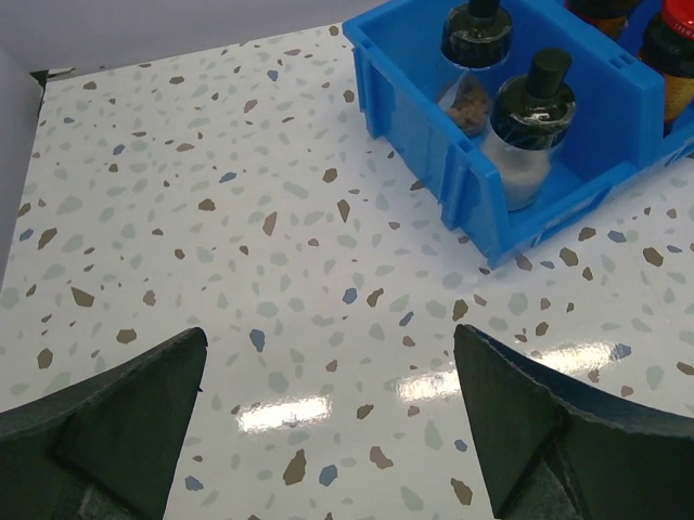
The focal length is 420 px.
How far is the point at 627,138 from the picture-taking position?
33.5 centimetres

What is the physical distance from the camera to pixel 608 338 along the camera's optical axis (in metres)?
0.340

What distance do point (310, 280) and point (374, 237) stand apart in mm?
72

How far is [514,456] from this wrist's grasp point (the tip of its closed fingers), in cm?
7.2

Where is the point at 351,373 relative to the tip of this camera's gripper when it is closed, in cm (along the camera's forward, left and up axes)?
(20.0, -0.6, -6.6)

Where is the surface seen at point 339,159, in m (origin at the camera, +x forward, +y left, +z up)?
(0.445, 0.015, 0.109)

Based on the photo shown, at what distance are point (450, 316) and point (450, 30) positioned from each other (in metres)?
0.242

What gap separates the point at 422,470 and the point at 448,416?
0.044 metres

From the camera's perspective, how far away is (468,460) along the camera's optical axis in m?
0.312

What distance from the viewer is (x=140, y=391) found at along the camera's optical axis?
0.330ft

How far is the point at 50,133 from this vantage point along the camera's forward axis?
50.4 centimetres

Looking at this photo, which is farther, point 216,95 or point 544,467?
point 216,95

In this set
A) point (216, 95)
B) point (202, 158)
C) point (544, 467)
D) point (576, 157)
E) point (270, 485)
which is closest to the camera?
point (544, 467)

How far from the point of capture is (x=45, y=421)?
0.074 meters

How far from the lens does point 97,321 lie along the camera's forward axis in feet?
1.280

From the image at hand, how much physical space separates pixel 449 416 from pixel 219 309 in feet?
0.717

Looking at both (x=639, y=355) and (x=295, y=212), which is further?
(x=295, y=212)

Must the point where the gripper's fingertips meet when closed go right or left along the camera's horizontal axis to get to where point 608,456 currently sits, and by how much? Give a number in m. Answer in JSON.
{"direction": "right", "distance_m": 0.046}

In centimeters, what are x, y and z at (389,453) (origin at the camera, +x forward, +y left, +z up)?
(31.9, -2.7, -14.4)

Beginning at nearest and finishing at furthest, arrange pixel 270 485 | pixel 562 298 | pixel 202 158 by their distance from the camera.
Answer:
1. pixel 270 485
2. pixel 562 298
3. pixel 202 158

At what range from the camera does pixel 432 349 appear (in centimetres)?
35.0

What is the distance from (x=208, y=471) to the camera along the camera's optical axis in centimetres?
32.5

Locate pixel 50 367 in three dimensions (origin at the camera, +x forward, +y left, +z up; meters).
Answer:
(0.375, 0.272, -0.094)

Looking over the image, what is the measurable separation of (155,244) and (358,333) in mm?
225

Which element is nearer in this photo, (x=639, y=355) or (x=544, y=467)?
(x=544, y=467)

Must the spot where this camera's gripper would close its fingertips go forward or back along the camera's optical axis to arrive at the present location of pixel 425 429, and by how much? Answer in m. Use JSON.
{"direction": "forward", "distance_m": 0.176}

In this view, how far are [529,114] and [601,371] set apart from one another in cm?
20.6
